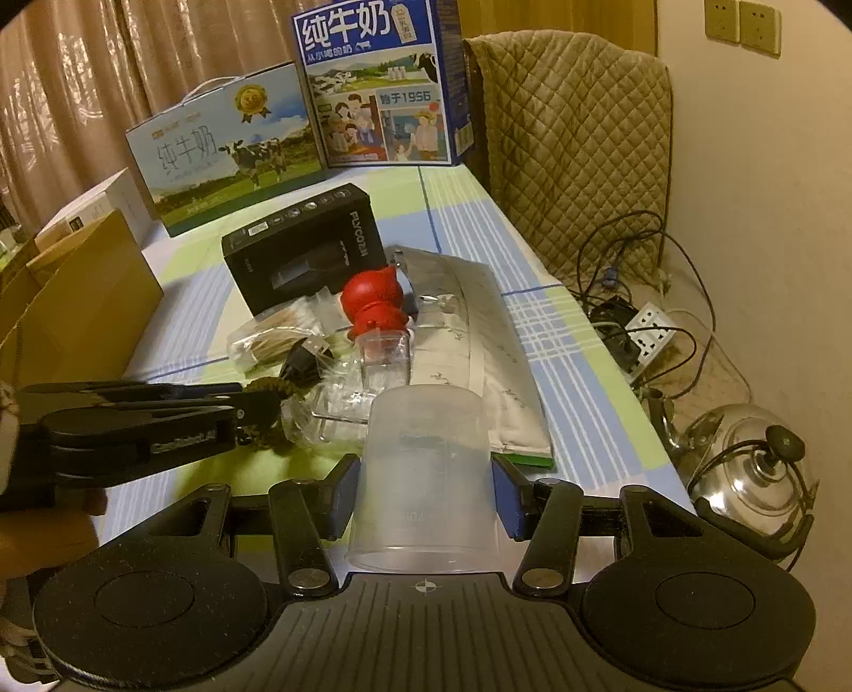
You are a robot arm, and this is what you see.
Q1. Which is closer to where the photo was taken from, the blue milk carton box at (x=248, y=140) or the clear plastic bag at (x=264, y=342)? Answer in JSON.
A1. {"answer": "clear plastic bag"}

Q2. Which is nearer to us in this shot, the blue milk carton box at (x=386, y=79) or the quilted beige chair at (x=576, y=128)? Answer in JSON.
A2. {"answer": "blue milk carton box"}

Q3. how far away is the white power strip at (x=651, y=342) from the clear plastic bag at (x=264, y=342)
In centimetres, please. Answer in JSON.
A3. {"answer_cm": 57.6}

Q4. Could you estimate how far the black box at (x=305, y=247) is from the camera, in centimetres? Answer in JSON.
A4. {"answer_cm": 30.0}

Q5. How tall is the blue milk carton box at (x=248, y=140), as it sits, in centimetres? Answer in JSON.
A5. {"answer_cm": 18.8}

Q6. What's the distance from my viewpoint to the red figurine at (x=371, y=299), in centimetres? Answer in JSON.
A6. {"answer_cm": 27.7}

